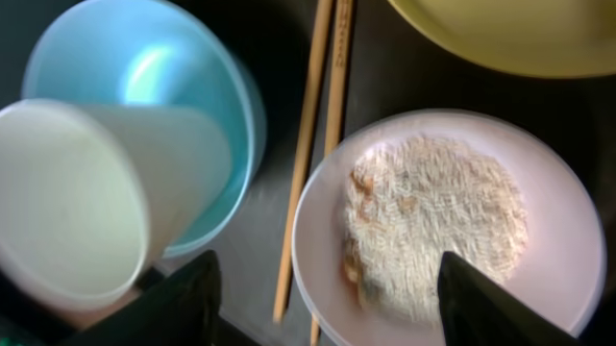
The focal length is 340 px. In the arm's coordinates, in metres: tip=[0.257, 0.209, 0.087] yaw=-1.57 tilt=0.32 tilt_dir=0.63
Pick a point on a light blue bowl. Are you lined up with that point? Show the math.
Light blue bowl: at (125, 52)
Spot straight below the gripper: (358, 191)
Offset right in the image ≈ -0.121 m
Offset up in the image ≈ 0.073 m
Image right, in the arm's axes = (cos(yaw), sin(yaw)) = (cos(-1.57), sin(-1.57)) = (0.001, -1.000)
Image up, in the arm's axes = (-sin(yaw), cos(yaw)) = (1.000, 0.001)
Move = offset right · image right + offset up · image up = -0.121 · (0.001, -1.000) + 0.073 · (1.000, 0.001) = (0.073, 0.121) m
Target = tip + move = (0.257, 0.209) + (0.073, 0.121) = (0.330, 0.330) m
Distance to move = √(0.073² + 0.121²) = 0.141 m
Lined up (within 0.02 m)? 0.141 ≥ 0.02, so no
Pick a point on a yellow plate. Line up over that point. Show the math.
Yellow plate: at (535, 23)
Spot straight below the gripper: (358, 191)
Offset right in the image ≈ 0.079 m
Offset up in the image ≈ 0.084 m
Image right, in the arm's axes = (cos(yaw), sin(yaw)) = (cos(-1.57), sin(-1.57)) = (0.001, -1.000)
Image up, in the arm's axes = (-sin(yaw), cos(yaw)) = (1.000, 0.001)
Move = offset right · image right + offset up · image up = 0.079 · (0.001, -1.000) + 0.084 · (1.000, 0.001) = (0.084, -0.079) m
Target = tip + move = (0.257, 0.209) + (0.084, -0.079) = (0.341, 0.130) m
Distance to move = √(0.084² + (-0.079)²) = 0.115 m
Already lined up (within 0.02 m)? 0.115 ≥ 0.02, so no
